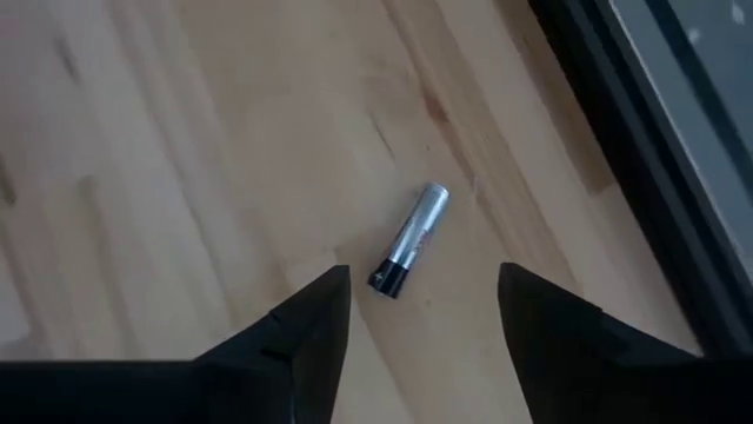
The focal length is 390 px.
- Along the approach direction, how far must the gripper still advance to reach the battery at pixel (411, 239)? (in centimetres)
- about 4.6 cm
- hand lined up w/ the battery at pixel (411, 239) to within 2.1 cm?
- yep
